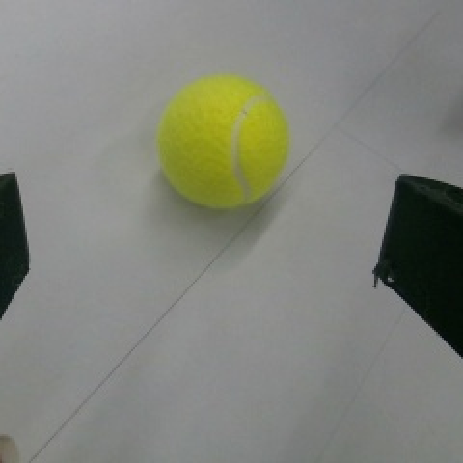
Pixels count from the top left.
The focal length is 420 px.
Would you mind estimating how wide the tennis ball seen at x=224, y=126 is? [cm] Approx. 6.2 cm
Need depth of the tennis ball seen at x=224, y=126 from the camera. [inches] Approx. 7.2 in
